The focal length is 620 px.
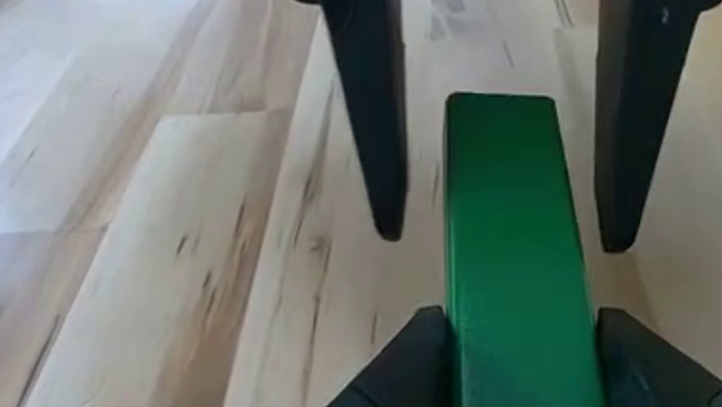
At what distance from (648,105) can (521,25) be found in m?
0.131

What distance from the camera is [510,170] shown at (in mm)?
118

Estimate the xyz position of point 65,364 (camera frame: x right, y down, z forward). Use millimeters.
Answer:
(-66, 37, 151)

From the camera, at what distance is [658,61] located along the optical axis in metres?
0.105

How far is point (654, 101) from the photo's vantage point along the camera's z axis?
0.347ft

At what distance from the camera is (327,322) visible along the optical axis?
14.7 centimetres

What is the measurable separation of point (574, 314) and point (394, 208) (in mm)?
39

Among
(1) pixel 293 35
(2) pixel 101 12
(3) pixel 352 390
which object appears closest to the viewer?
(3) pixel 352 390

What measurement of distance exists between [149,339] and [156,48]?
0.133 metres

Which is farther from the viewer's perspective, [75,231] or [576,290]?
[75,231]

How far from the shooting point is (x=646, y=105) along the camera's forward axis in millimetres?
106

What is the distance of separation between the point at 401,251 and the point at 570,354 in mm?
72

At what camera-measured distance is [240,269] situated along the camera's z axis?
0.163 metres

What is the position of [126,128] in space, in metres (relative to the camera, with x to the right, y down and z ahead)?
(-0.074, -0.024, 0.213)

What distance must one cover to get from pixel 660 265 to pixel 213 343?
0.109 m

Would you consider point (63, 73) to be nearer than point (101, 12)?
Yes

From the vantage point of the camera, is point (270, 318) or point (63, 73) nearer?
point (270, 318)

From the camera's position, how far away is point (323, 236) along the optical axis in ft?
0.546

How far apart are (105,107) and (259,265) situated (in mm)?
97

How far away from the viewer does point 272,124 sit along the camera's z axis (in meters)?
0.204

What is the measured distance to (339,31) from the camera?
0.118m

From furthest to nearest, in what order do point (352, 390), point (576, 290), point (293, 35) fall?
point (293, 35)
point (576, 290)
point (352, 390)

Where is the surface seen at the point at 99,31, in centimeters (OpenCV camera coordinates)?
(-10.0, -6.7, 26.2)
